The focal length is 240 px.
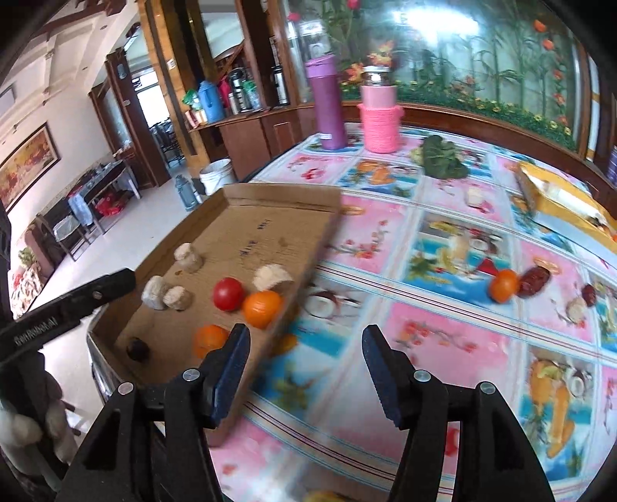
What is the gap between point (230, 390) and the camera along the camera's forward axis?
3.06 inches

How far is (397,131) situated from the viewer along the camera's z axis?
39.7 centimetres

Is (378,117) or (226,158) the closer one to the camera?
(378,117)

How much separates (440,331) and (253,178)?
40.6cm

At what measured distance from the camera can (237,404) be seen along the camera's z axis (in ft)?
0.488

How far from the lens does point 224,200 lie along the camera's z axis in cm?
36.7

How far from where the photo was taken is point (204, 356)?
170 millimetres

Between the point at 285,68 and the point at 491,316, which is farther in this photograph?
the point at 285,68

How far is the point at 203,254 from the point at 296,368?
0.654 feet

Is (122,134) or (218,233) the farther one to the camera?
(122,134)

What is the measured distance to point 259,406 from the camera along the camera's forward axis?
15.7 centimetres

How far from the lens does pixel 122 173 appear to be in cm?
258.3

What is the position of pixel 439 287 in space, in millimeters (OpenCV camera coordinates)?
(129, 20, 201)

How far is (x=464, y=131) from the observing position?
86.3cm

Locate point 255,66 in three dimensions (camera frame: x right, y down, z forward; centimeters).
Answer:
(-33.0, -132.0, 112.2)

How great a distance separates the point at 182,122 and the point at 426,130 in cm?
214.2

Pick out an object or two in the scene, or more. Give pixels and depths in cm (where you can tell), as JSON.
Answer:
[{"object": "pink knitted-sleeve jar", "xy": [380, 116], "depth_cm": 37.2}, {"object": "red date", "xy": [534, 280]}, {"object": "red tomato", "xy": [228, 294], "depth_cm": 20.6}, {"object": "dark fruit", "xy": [138, 348], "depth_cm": 18.6}, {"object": "shallow cardboard tray", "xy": [285, 201], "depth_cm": 32.8}, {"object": "yellow box", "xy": [559, 201]}]

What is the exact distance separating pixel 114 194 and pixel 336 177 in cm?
436.3
